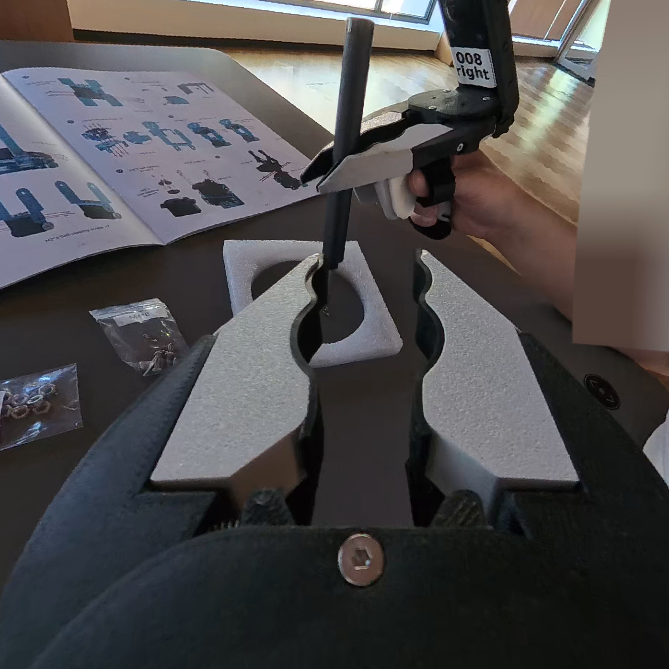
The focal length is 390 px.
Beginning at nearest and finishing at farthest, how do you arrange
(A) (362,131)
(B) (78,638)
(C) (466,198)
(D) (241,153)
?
(B) (78,638) → (A) (362,131) → (C) (466,198) → (D) (241,153)

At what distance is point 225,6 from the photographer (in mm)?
3007

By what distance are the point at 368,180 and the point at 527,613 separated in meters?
0.234

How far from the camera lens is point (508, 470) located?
0.212 feet

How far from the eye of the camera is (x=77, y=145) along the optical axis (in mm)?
349

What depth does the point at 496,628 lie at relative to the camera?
1.84 inches

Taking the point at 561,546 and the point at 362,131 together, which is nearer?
the point at 561,546

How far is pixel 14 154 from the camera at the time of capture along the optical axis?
12.23 inches

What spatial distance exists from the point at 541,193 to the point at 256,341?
147.52 inches

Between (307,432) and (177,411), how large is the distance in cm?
2.6

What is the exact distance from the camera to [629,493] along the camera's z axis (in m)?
0.060

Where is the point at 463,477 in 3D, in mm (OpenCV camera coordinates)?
(23, 24, 68)

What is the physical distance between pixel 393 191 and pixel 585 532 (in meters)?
0.239

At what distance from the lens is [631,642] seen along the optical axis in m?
0.044

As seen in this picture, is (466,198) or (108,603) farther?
(466,198)

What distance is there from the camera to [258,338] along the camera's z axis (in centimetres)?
9.6

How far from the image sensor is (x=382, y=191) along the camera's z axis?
0.256m

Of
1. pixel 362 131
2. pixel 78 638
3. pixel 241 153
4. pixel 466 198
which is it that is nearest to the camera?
pixel 78 638

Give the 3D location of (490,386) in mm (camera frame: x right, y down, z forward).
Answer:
(33, 10, 78)

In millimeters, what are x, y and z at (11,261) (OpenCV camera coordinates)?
(-200, -48, 261)

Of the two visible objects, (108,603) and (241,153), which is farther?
(241,153)

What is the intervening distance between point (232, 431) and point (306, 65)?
4338 mm

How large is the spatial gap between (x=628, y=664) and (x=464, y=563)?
18 mm
